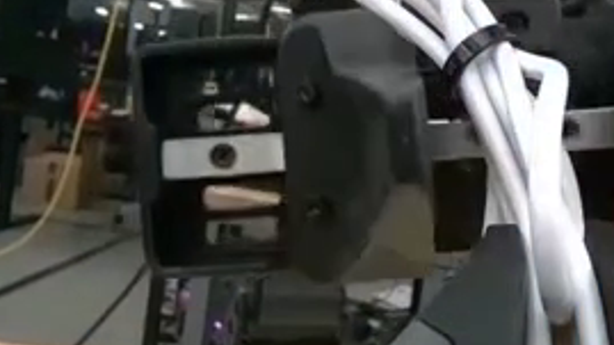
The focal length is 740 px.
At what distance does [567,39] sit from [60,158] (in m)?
5.053

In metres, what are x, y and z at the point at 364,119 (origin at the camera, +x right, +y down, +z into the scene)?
(0.012, -0.010, 0.148)

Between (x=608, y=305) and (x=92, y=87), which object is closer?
(x=608, y=305)

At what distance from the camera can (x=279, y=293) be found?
1.920 feet

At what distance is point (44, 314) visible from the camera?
339.3 cm

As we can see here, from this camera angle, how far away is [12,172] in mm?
4891

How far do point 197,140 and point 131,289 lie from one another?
3708 mm

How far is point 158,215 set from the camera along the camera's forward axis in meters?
0.187

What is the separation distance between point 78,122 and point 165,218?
464.1 cm

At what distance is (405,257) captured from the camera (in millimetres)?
152

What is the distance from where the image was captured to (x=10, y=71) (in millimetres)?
4675

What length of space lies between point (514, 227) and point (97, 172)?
16.866ft

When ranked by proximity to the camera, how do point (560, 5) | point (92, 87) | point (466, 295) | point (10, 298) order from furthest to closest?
point (92, 87) → point (10, 298) → point (560, 5) → point (466, 295)

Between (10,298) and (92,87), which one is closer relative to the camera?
(10,298)

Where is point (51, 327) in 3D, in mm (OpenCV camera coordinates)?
(-971, 607, 3249)

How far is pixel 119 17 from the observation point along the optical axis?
466.2 cm

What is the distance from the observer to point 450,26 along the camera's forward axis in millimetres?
116

